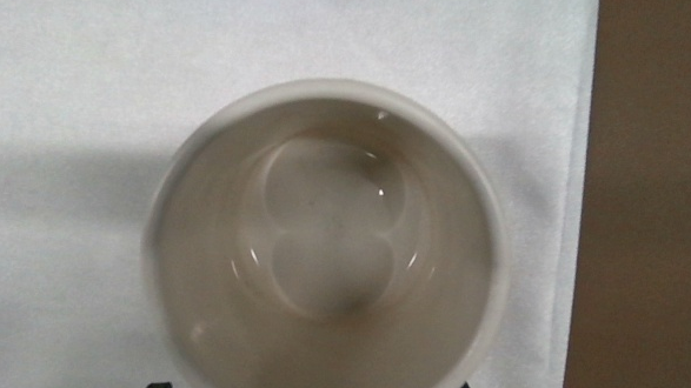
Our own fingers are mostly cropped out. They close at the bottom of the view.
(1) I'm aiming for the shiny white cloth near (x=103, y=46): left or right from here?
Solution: Left
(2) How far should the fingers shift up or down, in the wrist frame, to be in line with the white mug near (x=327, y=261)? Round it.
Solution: Up 4 cm
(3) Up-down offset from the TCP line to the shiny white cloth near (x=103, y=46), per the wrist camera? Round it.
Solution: Up 13 cm
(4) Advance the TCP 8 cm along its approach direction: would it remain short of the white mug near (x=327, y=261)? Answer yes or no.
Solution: No
